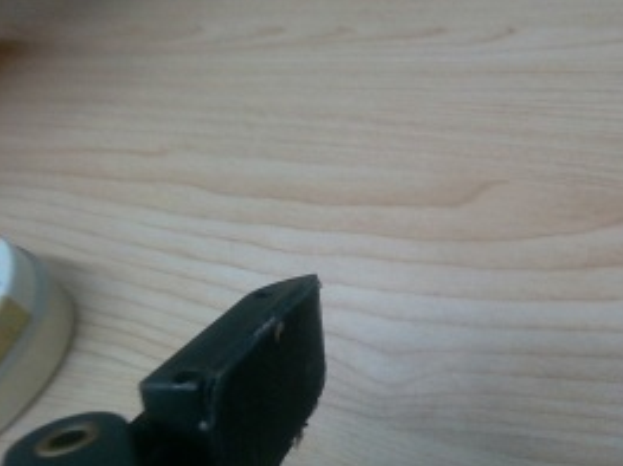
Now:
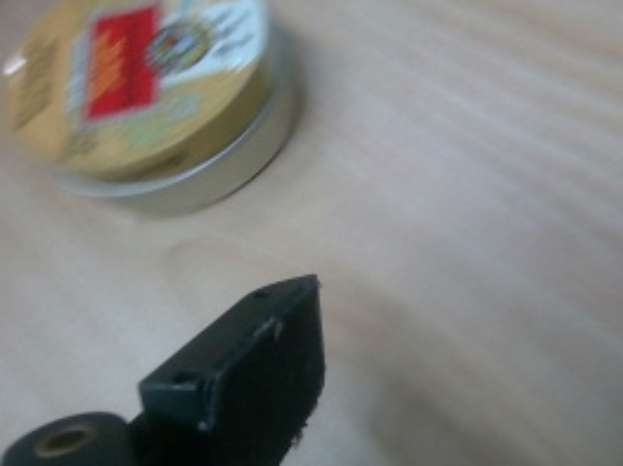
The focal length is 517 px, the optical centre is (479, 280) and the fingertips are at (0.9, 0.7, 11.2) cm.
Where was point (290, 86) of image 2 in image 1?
[61, 305]
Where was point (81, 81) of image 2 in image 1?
out of view
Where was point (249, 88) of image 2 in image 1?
[0, 319]
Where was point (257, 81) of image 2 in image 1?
[10, 311]
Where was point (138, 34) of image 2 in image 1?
out of view
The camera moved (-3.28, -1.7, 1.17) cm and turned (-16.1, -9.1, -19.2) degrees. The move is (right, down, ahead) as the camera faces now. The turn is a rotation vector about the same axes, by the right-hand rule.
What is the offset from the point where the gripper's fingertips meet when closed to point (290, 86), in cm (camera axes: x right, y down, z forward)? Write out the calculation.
Same point in image 1: (61, 305)
Lens distortion: small
Corrected for the turn = (61, 305) rotated by (16.1, 9.1, 19.2) degrees = (199, 44)
Shift in x = 199 − 290 = -91 px
Pixels from centre = 199 − 479 = -280 px
Depth = (focal length × move right − pixels from centre × move ahead) ÷ shift = (517 × (-3.28) − (-280) × 1.17) ÷ (-91) = (-1695.76 − (-327.6)) ÷ (-91) = -1368.16 ÷ (-91) = 15.0 cm
Right of the camera = (x − centre x) × depth ÷ focal length = (290 − 479) × 15.0 ÷ 517 = -5.5 cm
Down from the camera = (y − centre y) × depth ÷ focal length = (86 − 280) × 15.0 ÷ 517 = -5.6 cm
Offset = (right, down, depth) − fingertips = (-5.5, -5.6, 15.0) − (0.9, 0.7, 11.2) = (-6.4, -6.3, 3.8) cm
If I closed now, would that point be between the fingertips? no
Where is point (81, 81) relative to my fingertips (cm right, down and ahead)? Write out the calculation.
Same point in image 1: out of view, so can't triangulate
Estimated depth ≈ 12.8 cm
Right of the camera ≈ -10.0 cm
Down from the camera ≈ -5.0 cm
Offset = (right, down, depth) − fingertips = (-10.0, -5.0, 12.8) − (0.9, 0.7, 11.2) = (-10.9, -5.7, 1.6) cm
If I closed now, would that point be between the fingertips? no
